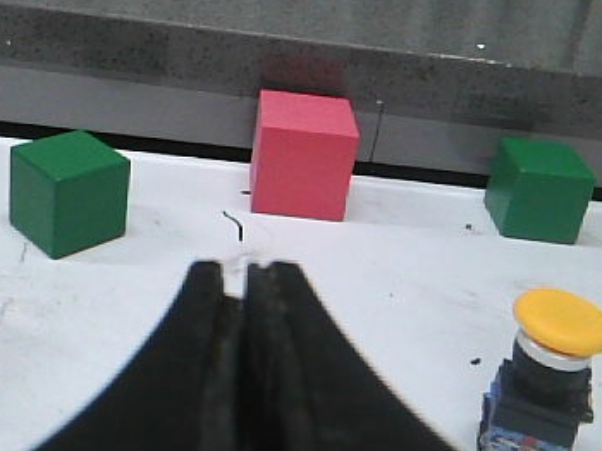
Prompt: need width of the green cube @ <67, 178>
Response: Probably around 0.063 meters.

